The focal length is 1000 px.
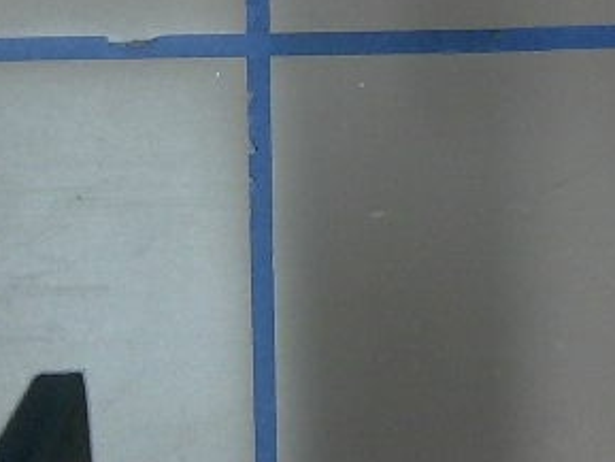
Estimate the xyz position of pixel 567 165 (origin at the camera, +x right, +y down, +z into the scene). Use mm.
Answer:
(110, -28, 422)

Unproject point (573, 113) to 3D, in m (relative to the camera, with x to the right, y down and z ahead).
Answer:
(0.112, -0.049, 0.417)

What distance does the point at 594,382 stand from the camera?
17.48 inches

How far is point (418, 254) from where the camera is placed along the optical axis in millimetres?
431

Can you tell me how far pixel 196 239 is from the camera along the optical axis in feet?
1.41

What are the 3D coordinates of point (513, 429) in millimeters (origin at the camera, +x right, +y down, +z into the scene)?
(91, 87, 449)

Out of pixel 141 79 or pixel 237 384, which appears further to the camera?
pixel 237 384

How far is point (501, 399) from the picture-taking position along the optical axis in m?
0.45

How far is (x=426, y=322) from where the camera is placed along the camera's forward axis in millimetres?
438

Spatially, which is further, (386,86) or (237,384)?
(237,384)

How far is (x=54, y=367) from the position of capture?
0.44 metres

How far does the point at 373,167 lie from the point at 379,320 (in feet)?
0.22

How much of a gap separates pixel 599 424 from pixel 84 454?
1.141 feet

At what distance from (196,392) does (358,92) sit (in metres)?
0.15

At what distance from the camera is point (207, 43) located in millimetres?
411

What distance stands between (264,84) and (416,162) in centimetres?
7.2

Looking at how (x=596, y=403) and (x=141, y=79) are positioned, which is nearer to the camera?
(x=141, y=79)

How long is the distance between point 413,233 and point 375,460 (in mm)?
105

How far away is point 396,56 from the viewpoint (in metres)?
0.41

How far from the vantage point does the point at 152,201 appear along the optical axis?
426 mm

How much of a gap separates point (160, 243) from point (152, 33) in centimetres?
9.0
